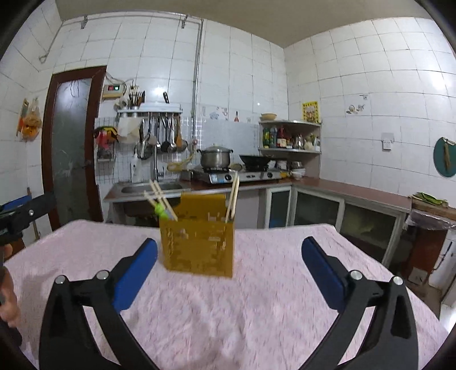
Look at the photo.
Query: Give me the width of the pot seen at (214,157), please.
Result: 9.1 inches, roughly.
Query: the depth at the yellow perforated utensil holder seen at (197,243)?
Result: Depth: 12.9 inches.
